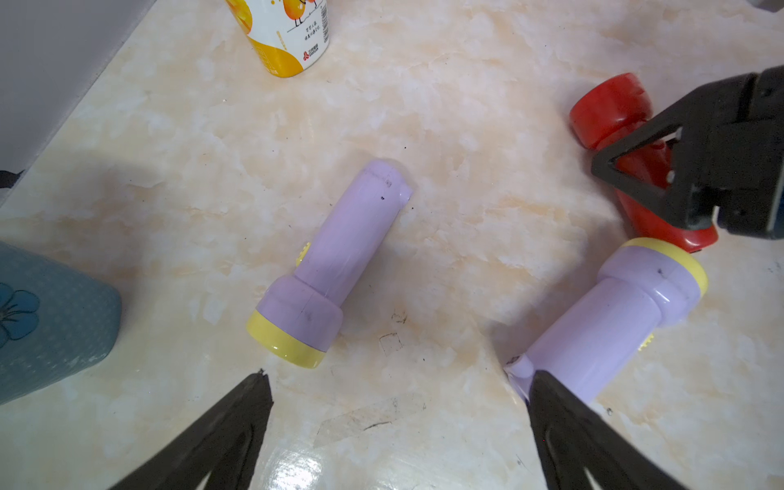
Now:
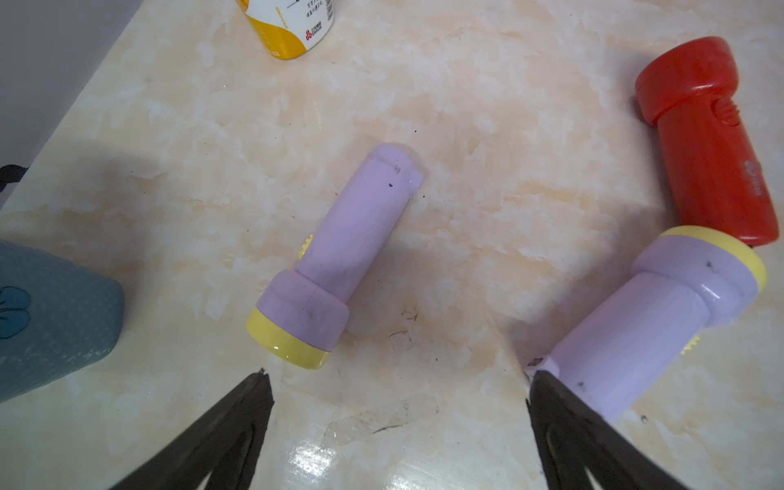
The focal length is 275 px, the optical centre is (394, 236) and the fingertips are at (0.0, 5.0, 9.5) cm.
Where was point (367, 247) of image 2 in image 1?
[360, 255]
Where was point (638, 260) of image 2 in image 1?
[602, 268]
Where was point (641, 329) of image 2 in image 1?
[603, 329]
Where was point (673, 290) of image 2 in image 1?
[631, 294]
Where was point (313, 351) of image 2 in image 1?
[310, 351]
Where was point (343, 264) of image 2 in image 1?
[338, 271]
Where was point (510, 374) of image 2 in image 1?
[490, 372]
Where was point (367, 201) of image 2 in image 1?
[361, 212]
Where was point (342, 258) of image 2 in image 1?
[337, 264]
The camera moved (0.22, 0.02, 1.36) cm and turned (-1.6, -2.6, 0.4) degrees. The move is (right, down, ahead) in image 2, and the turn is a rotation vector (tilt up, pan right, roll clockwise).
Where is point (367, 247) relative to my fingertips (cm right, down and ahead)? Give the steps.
Match in image 1: (360, 255)
Lens distortion: small
Corrected for the turn = (360, 255) rotated by (1.6, 2.6, -0.4) degrees = (373, 247)
Shift in x = 373 - 367 = 6 px, too small to triangulate
Estimated depth: about 15.2 cm
Right of the camera = (x - centre x) * depth / focal length = (367 - 394) * 15.2 / 275 = -1.5 cm
Down from the camera = (y - centre y) * depth / focal length = (247 - 236) * 15.2 / 275 = 0.6 cm
Offset = (right, down, depth) - fingertips = (-1.5, 0.6, 15.2) - (0.0, 5.0, 9.5) = (-1.5, -4.4, 5.7) cm
Is that point where the fingertips would close? no
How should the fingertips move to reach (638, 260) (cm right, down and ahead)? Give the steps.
Match in image 1: (602, 268)
Lens distortion: small
Corrected for the turn = (602, 268) rotated by (1.6, 2.6, -0.4) degrees = (622, 260)
Shift in x = 622 - 638 = -16 px
Pixels from centre = 622 - 394 = 228 px
Depth = (focal length * move right - pixels from centre * move ahead) / shift = (275 * 0.22 - 228 * 1.36) / (-16) = (60.5 - 310.08) / (-16) = -249.58 / (-16) = 15.6 cm
Right of the camera = (x - centre x) * depth / focal length = (638 - 394) * 15.6 / 275 = 13.8 cm
Down from the camera = (y - centre y) * depth / focal length = (260 - 236) * 15.6 / 275 = 1.4 cm
Offset = (right, down, depth) - fingertips = (13.8, 1.4, 15.6) - (0.0, 5.0, 9.5) = (13.8, -3.6, 6.1) cm
Is that point where the fingertips would close? no
